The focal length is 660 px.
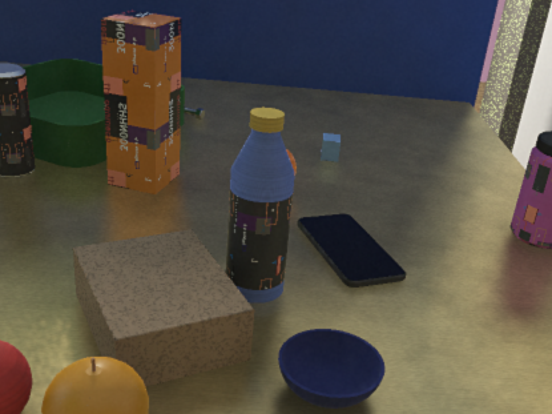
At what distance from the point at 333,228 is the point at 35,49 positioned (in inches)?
32.53

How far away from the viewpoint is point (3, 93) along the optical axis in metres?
0.798

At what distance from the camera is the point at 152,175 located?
829 mm

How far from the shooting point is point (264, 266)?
62.3 centimetres

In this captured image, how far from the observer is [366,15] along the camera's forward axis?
1.280m

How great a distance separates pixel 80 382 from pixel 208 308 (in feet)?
0.432

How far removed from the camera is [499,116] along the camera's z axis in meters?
2.555

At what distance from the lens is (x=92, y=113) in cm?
108.6

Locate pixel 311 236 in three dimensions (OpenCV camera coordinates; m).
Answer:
(0.041, 0.034, 0.756)

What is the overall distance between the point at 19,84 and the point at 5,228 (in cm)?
18.5

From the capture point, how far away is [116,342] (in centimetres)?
49.0

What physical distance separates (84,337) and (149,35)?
357 mm

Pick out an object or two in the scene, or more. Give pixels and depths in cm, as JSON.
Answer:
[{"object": "can", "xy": [7, 119], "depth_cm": 81.2}, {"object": "bowl", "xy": [330, 368], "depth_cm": 55.3}, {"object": "box", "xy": [141, 99], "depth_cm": 79.2}]

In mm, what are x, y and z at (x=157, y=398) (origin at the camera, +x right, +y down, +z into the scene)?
(-92, 149, 511)

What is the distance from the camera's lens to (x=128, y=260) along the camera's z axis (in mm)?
592
